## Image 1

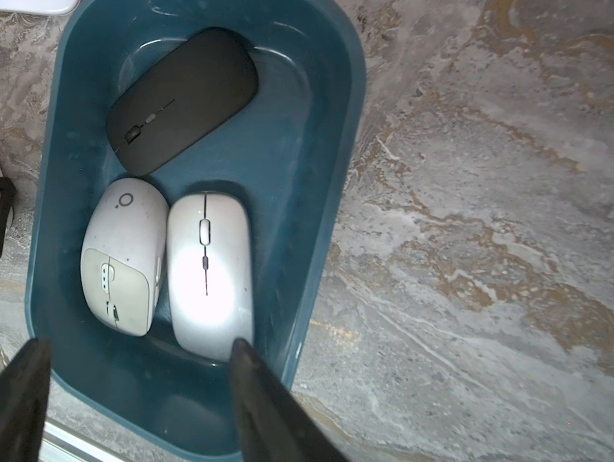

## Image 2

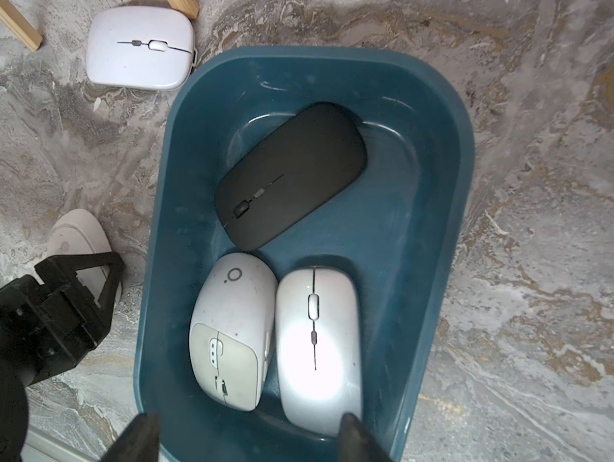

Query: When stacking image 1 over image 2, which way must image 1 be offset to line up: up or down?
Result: down
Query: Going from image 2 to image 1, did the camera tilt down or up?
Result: down
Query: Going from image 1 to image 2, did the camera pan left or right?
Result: left
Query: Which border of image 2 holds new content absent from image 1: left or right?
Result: left
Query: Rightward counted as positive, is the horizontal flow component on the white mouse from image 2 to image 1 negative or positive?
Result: negative
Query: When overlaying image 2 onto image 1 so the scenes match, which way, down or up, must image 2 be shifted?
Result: up
